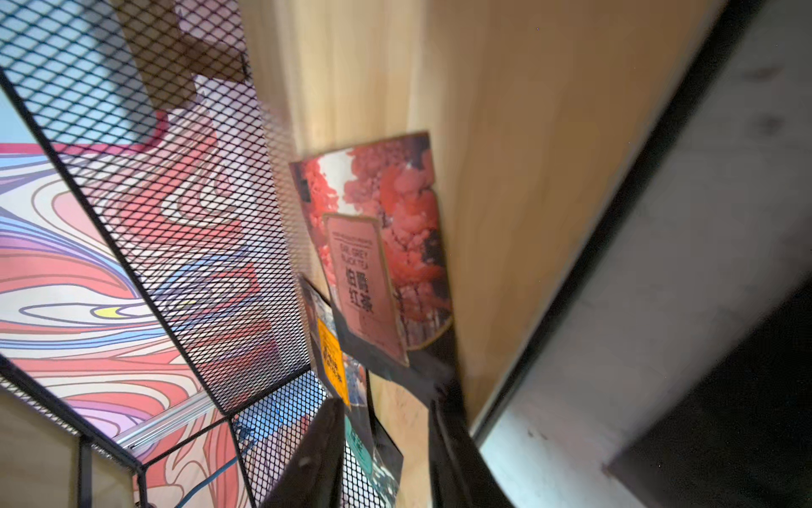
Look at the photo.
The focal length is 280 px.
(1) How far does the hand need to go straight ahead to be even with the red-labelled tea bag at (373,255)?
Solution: 2.8 cm
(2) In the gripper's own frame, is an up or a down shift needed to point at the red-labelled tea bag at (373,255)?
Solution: Up
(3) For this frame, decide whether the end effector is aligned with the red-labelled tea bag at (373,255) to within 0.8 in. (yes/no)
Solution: No
